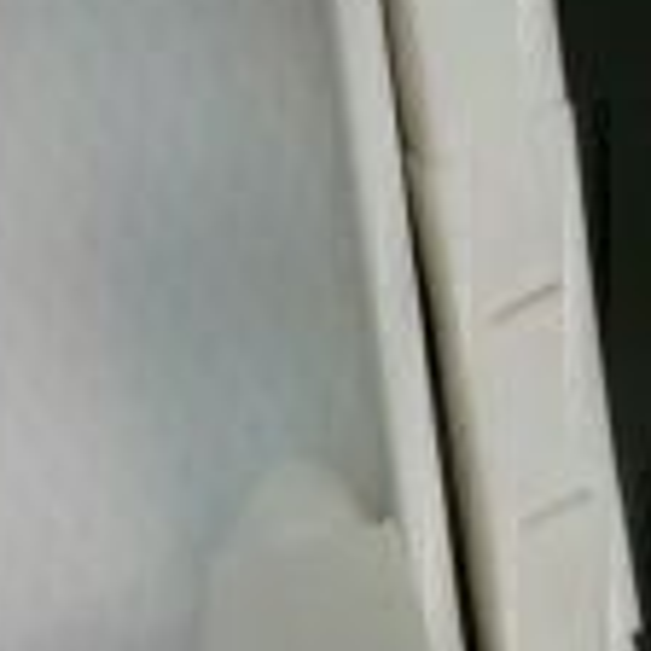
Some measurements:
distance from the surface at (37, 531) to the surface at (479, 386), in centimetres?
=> 8.1 cm
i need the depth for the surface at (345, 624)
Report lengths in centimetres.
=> 10.1 cm
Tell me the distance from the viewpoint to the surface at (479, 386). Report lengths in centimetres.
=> 14.3 cm
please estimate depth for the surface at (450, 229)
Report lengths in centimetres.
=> 14.1 cm
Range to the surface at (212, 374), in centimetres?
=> 16.5 cm
